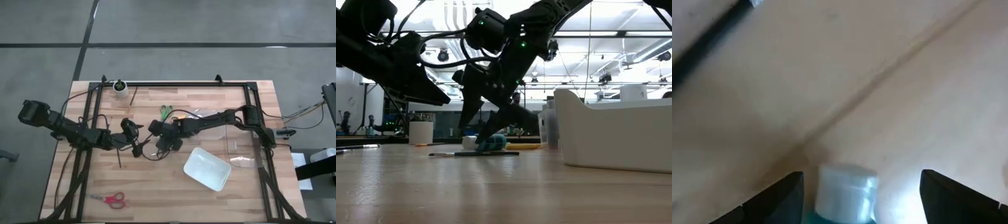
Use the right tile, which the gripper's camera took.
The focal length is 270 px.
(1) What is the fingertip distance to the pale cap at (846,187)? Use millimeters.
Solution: 10 millimeters
